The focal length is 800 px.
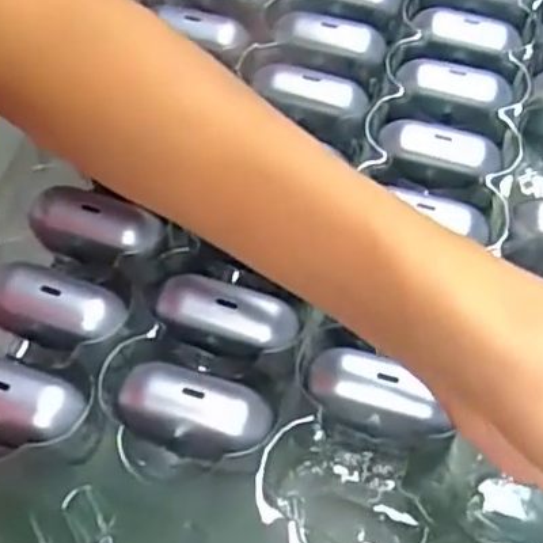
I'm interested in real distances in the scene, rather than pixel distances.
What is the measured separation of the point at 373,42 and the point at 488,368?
0.23 metres

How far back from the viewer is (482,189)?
0.34m

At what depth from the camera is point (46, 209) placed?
0.34 meters

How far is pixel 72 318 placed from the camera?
320 millimetres

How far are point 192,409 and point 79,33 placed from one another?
141 millimetres

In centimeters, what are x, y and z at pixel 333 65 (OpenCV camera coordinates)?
(3.1, -10.3, 39.2)

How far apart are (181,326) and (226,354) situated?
0.82 inches

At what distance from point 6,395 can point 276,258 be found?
113mm

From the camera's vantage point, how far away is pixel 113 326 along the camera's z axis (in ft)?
1.05

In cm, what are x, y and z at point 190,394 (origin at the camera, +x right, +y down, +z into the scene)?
(-2.9, 4.4, 30.1)

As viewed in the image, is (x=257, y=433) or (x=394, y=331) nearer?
(x=394, y=331)

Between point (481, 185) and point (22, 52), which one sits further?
point (481, 185)

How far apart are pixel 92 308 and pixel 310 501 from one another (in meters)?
0.11

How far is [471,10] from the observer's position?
0.40 meters

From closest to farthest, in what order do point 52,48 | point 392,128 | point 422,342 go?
point 422,342 < point 52,48 < point 392,128

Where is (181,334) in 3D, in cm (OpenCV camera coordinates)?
(-3.5, 2.4, 32.5)

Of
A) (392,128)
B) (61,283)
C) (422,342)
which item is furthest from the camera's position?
(392,128)

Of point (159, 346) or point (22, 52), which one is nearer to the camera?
point (22, 52)

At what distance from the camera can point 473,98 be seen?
0.38 meters

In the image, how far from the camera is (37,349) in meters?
0.33

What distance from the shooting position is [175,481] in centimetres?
30.7

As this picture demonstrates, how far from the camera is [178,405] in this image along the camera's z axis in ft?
0.99

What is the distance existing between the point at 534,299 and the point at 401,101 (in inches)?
7.48
